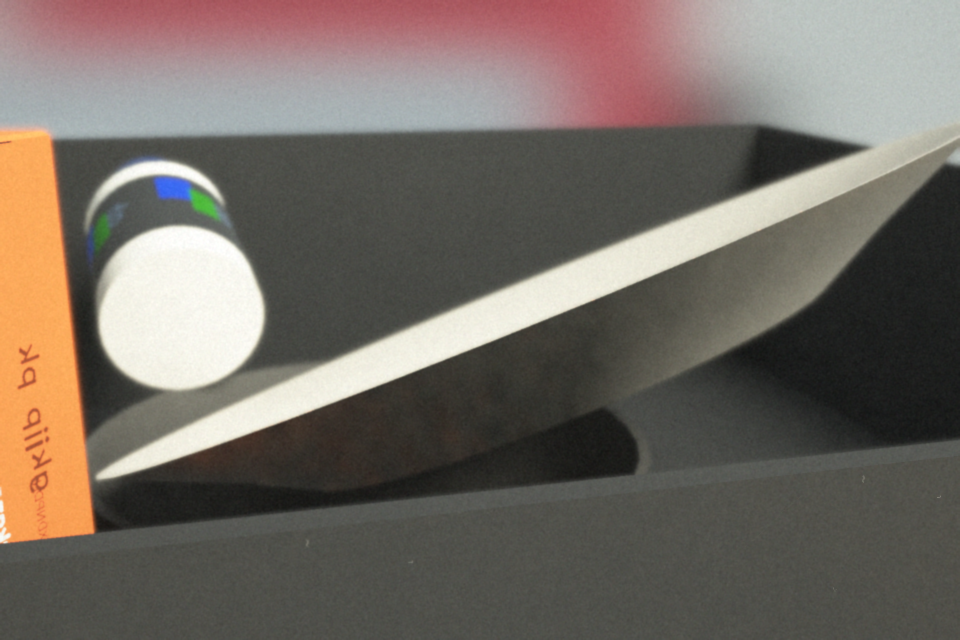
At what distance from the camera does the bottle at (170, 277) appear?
Approximately 14.3 inches.

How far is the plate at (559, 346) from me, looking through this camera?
Approximately 8.4 inches.

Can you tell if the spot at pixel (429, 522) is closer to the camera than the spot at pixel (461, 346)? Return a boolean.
True

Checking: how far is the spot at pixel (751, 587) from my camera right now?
Approximately 6.2 inches.

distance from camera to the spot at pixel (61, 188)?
Approximately 19.5 inches.

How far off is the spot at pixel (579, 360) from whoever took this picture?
Approximately 8.7 inches.

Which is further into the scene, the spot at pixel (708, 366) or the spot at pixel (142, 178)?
The spot at pixel (708, 366).

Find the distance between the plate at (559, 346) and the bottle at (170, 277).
Approximately 7.3 inches.

